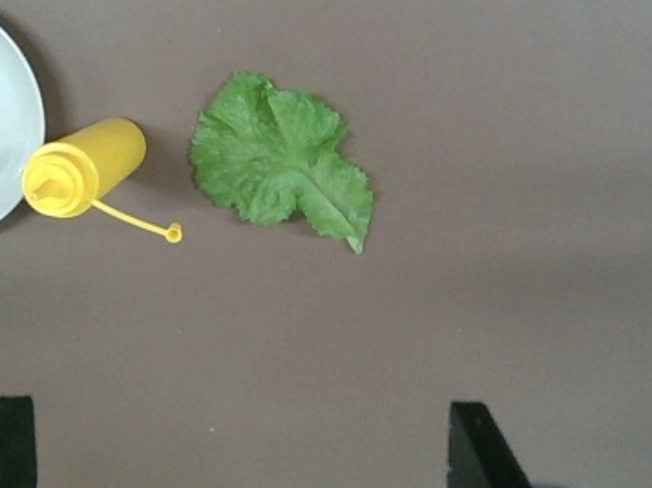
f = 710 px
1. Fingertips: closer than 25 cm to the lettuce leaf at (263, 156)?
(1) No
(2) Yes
(1)
